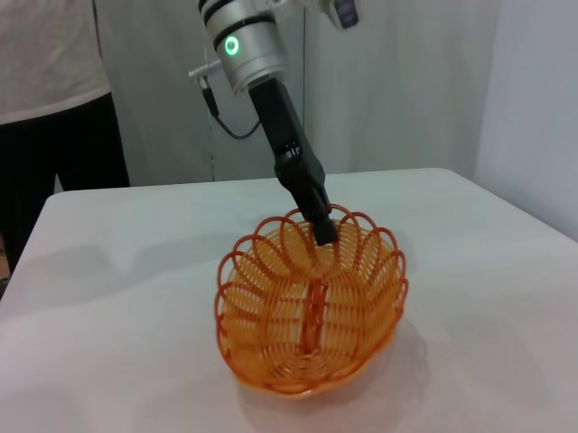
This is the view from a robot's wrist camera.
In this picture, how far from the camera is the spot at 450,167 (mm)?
1044 mm.

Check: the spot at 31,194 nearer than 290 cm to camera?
Yes.

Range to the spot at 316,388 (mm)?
361 mm.

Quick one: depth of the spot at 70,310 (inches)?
19.2 in.

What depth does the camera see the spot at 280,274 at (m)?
0.473 m.

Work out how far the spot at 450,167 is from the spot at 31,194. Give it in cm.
92.7 cm.

